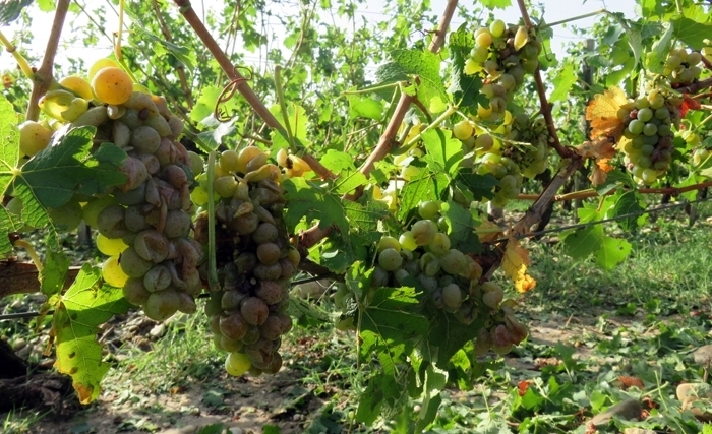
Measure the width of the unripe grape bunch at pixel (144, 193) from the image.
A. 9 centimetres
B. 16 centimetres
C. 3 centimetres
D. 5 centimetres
A
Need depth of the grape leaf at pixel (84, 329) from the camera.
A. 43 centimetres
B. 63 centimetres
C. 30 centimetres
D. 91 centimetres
B
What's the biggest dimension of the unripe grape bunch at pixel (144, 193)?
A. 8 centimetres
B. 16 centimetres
B
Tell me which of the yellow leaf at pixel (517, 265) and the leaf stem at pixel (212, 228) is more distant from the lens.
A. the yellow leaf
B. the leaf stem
A
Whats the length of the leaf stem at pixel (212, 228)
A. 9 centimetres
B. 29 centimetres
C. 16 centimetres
A
